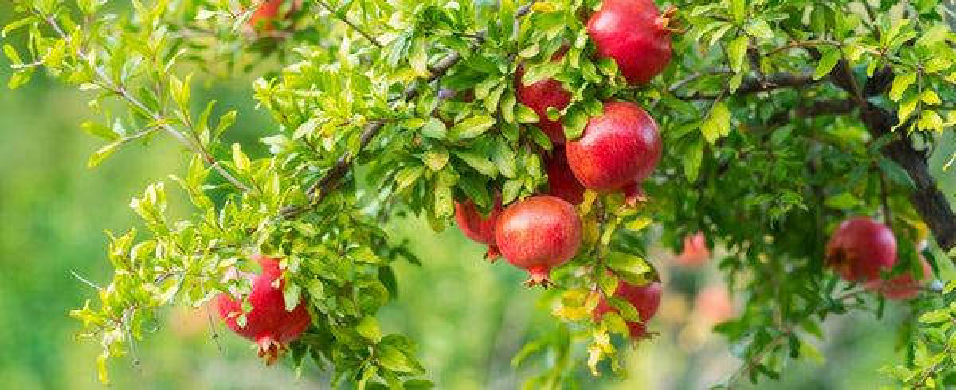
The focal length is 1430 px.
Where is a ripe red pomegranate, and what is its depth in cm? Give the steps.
Pixel: (265, 311)
Opposite edges: (250, 257), (284, 354)
Span in the image = sqrt((284 - 250)**2 + (354 - 257)**2) = 103 px
Physical span ~ 9.5 cm
Depth = focal length * physical span / span in the image = 1430 * 9.5 / 103 = 131.9 cm
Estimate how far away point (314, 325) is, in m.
1.36
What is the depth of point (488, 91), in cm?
125.3
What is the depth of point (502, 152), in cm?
126.5
